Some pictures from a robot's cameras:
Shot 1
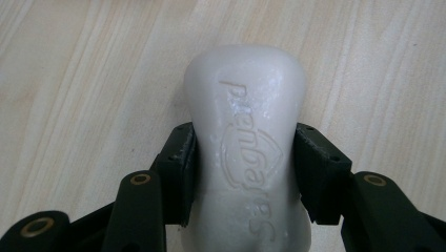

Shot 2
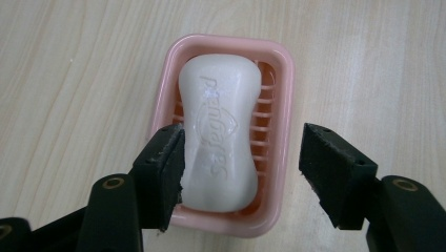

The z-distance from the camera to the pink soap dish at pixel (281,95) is 13.9 cm.
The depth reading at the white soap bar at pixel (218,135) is 12.1 cm.
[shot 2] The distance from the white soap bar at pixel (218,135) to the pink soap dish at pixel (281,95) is 4.8 cm.
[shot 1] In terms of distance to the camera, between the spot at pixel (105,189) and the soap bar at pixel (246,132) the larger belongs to the spot at pixel (105,189).
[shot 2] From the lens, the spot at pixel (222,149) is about 12.0 cm away.
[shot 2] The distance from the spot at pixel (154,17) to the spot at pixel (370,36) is 17.3 cm.
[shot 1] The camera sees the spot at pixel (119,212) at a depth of 5.4 cm.
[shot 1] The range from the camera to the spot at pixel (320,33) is 12.5 cm.
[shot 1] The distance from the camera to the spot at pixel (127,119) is 12.4 cm.
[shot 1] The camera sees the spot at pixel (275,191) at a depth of 7.3 cm.
